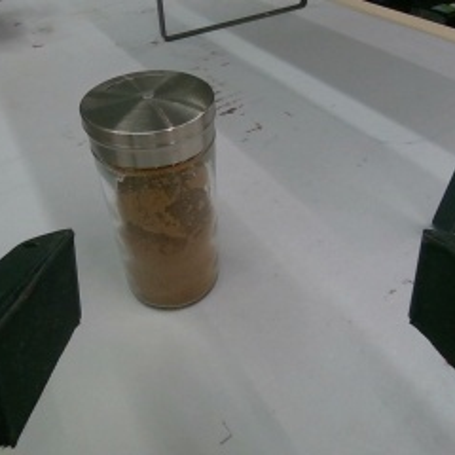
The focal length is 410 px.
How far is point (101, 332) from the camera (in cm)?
19.5
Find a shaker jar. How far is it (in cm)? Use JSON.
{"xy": [148, 109], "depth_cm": 14.3}
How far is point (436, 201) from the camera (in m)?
0.25
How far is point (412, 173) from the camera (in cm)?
27.0
